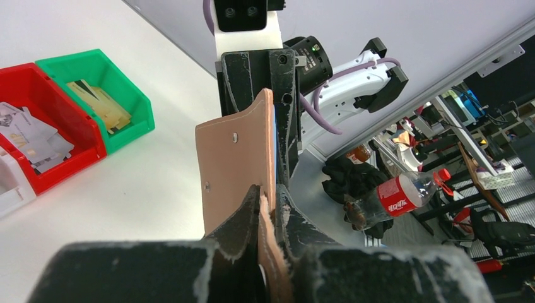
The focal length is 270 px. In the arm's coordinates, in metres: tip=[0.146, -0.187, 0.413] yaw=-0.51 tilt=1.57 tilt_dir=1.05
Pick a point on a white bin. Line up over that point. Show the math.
White bin: at (17, 194)
Spot straight below the gripper: below the picture
Gap right in the picture ≈ -0.163 m
Gap up in the picture ≈ 0.114 m
Picture right, in the arm's axes = (cos(yaw), sin(yaw)) = (cos(-0.51), sin(-0.51)) = (0.873, -0.488)
Picture up, in the arm's axes = (-sin(yaw), cos(yaw)) = (0.488, 0.873)
Move = gap right · picture right + gap up · picture up = -0.163 · (0.873, -0.488) + 0.114 · (0.488, 0.873) = (-0.087, 0.179) m
New position = tip + move = (0.146, -0.187) + (-0.087, 0.179) = (0.059, -0.008) m
Length of the move = √((-0.087)² + 0.179²) = 0.199 m
Lined up already (within 0.02 m)? 0.199 ≥ 0.02, so no
